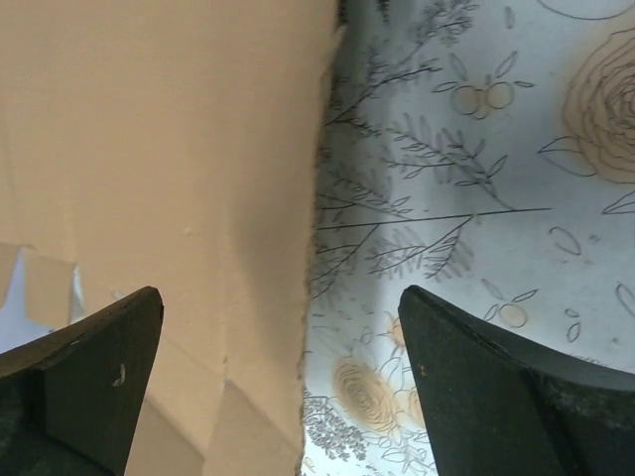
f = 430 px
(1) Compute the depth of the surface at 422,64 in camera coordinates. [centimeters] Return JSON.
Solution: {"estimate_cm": 15.0}
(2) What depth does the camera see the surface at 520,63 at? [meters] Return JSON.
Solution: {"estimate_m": 0.131}
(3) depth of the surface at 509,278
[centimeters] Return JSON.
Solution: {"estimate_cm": 15.5}
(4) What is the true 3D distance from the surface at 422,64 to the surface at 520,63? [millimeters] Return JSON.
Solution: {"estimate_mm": 31}
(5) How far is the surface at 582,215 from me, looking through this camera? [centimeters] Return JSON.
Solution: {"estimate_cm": 13.4}
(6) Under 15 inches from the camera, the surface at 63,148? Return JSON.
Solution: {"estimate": true}
